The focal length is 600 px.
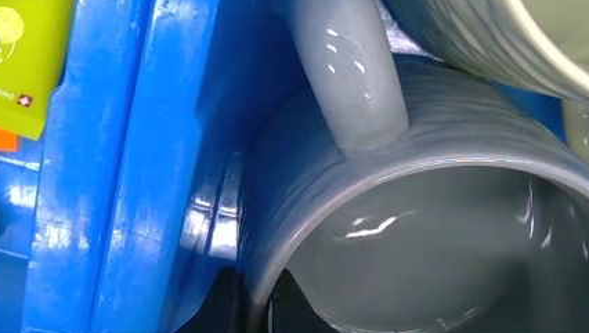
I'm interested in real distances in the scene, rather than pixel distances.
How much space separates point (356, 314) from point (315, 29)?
0.10 m

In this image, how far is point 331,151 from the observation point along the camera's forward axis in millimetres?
130

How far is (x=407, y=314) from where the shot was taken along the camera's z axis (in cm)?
18.4

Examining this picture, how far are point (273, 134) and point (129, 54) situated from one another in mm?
92

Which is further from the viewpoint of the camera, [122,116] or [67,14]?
[67,14]

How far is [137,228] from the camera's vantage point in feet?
0.30

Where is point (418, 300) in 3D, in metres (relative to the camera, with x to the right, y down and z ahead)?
(0.036, 0.040, 0.183)

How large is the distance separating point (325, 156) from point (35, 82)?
94 millimetres

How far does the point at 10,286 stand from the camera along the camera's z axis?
197 mm

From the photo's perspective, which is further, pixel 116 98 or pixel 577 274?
pixel 577 274

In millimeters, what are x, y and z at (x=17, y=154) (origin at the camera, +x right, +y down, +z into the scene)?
(-94, -4, 198)

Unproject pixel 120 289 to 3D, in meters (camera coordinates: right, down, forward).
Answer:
(-0.028, 0.019, 0.095)

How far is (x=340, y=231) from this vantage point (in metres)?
0.18

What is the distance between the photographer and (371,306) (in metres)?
0.18

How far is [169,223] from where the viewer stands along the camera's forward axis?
92 mm

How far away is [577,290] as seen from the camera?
158 millimetres

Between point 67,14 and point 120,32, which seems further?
point 67,14

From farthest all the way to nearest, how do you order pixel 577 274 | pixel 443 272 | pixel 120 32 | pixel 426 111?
1. pixel 443 272
2. pixel 577 274
3. pixel 426 111
4. pixel 120 32

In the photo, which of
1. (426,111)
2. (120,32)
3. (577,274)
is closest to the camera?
(120,32)

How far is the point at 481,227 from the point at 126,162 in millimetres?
121

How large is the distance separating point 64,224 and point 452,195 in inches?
4.62

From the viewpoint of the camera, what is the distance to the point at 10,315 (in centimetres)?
18.5

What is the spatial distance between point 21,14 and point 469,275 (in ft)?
0.49
